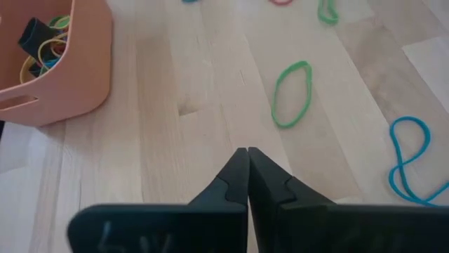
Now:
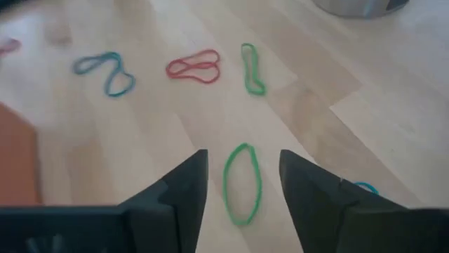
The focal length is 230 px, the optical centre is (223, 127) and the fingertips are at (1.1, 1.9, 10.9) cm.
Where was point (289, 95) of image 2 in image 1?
[361, 29]
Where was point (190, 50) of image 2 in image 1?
out of view
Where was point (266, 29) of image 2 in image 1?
out of view
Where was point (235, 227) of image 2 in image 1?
[275, 127]
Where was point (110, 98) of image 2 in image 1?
[183, 4]
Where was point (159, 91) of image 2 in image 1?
[231, 5]
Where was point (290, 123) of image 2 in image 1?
[354, 55]
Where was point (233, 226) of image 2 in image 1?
[273, 126]
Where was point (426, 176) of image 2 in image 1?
out of view
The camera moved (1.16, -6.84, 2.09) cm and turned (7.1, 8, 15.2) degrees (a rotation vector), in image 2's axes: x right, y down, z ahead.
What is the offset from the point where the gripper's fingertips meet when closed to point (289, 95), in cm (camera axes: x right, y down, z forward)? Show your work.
Same point in image 1: (361, 29)
Lens distortion: small
Corrected for the turn = (361, 29) rotated by (-7.1, -8, -15.2) degrees = (292, 41)
Disparity in y = 41 - 95 = -54 px
Pixels from centre = 41 - 127 = -86 px
Depth = (focal length * move down - pixels from centre * move ahead) / disparity = (230 * (-6.84) - (-86) * 2.09) / (-54) = (-1573.2 - (-179.74)) / (-54) = -1393.46 / (-54) = 25.8 cm
Right of the camera = (x - centre x) * depth / focal length = (289 - 223) * 25.8 / 230 = 7.4 cm
Down from the camera = (y - centre y) * depth / focal length = (95 - 127) * 25.8 / 230 = -3.6 cm
From the fingertips = (right, down, depth) - fingertips = (7.4, -3.6, 25.8) - (1.1, 1.9, 10.9) = (6.3, -5.5, 14.9) cm
Between the fingers? no
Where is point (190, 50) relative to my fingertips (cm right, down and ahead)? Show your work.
Same point in image 1: out of view, so can't triangulate
Depth ~ 31.2 cm
Right of the camera = (x - centre x) * depth / focal length = (190 - 223) * 31.2 / 230 = -4.5 cm
Down from the camera = (y - centre y) * depth / focal length = (50 - 127) * 31.2 / 230 = -10.4 cm
From the fingertips = (right, down, depth) - fingertips = (-4.5, -10.4, 31.2) - (1.1, 1.9, 10.9) = (-5.6, -12.3, 20.3) cm
Between the fingers? no
